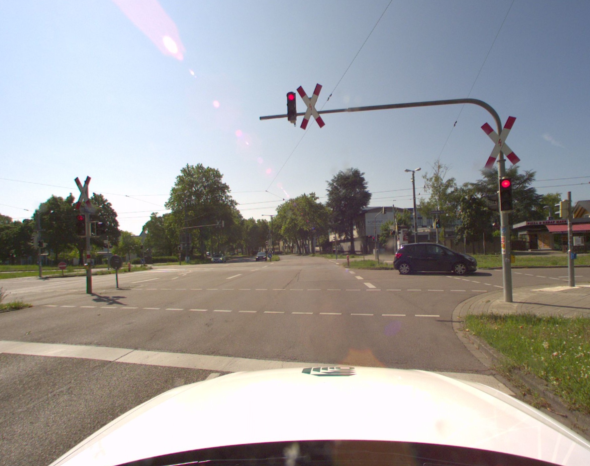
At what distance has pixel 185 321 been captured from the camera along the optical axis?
23.5 feet

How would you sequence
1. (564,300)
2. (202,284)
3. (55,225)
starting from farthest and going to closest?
(55,225), (202,284), (564,300)

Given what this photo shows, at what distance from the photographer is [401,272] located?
636 inches

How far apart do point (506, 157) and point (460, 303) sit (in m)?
3.87

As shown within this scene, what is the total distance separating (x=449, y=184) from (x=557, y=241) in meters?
16.6

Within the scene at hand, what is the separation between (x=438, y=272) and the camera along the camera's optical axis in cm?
1600

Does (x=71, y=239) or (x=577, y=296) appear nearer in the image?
(x=577, y=296)

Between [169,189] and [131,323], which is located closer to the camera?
[131,323]

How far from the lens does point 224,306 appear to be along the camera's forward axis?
901 centimetres

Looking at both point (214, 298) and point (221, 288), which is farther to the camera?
point (221, 288)

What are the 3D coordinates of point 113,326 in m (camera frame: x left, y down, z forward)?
(3.65, 1.87, 6.86)

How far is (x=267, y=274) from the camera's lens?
19155 millimetres

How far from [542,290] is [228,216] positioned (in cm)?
5447

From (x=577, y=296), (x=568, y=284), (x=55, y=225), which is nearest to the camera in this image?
(x=577, y=296)

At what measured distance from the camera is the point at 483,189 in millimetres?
65978

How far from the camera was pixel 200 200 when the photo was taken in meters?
62.9

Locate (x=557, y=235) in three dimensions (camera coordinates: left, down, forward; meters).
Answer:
(-38.95, 0.31, 44.37)

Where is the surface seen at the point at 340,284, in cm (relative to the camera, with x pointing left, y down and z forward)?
(-186, 204, 1266)

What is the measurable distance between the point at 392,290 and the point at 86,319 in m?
8.57

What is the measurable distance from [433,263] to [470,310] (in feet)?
29.2

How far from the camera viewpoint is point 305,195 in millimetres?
62651

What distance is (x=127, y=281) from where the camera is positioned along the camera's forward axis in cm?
1937

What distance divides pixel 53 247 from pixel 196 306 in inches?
2784
